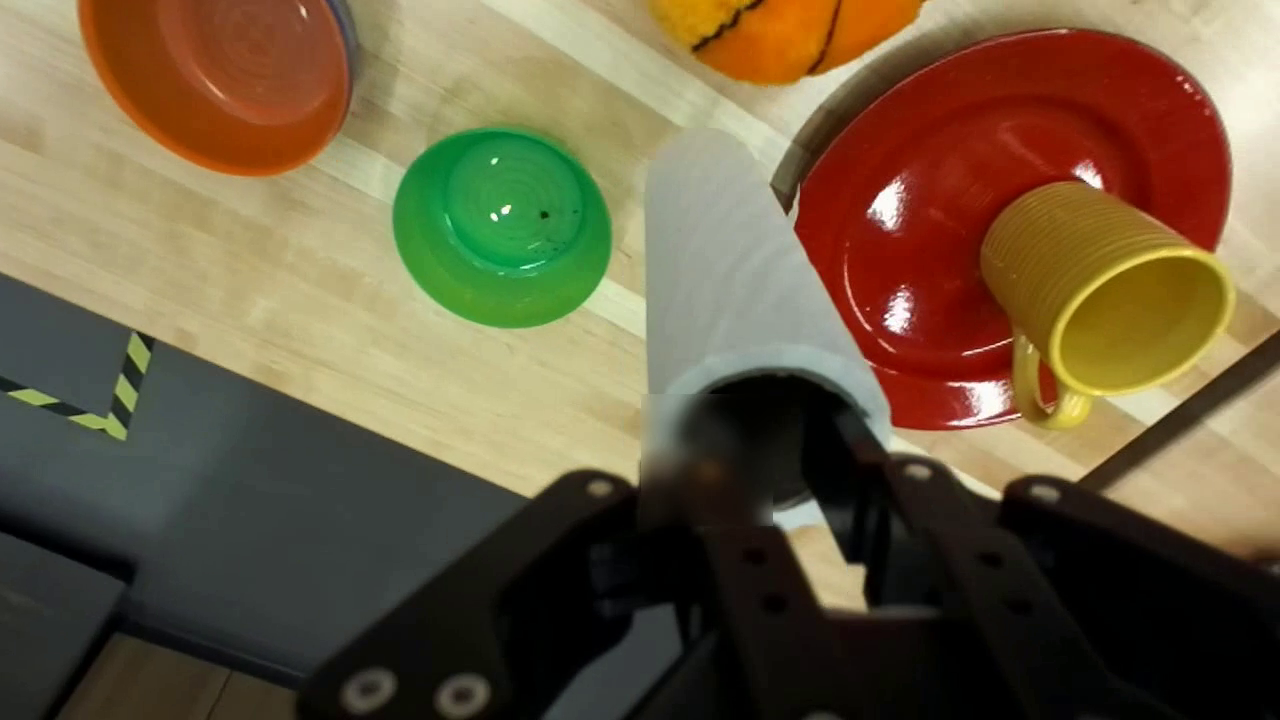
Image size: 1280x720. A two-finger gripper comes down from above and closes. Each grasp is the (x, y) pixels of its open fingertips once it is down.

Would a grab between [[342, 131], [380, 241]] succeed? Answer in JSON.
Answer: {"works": false, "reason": "misses"}

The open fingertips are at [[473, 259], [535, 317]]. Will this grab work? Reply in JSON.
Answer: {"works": false, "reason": "slips"}

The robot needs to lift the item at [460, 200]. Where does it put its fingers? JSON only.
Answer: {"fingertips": [[561, 240], [620, 265]]}

